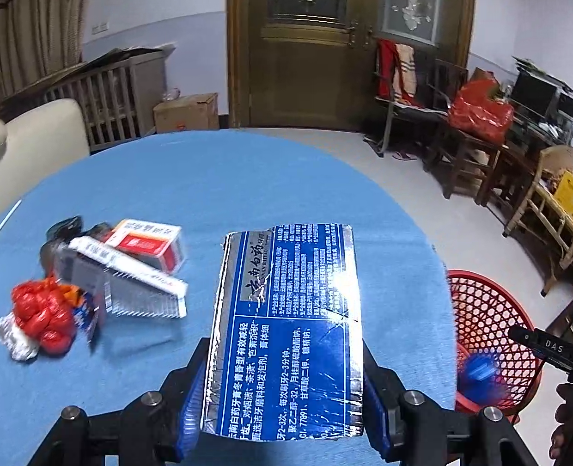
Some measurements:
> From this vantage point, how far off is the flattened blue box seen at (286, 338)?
0.091 m
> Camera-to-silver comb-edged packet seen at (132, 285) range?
0.216 m
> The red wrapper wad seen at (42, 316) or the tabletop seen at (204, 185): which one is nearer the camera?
the red wrapper wad
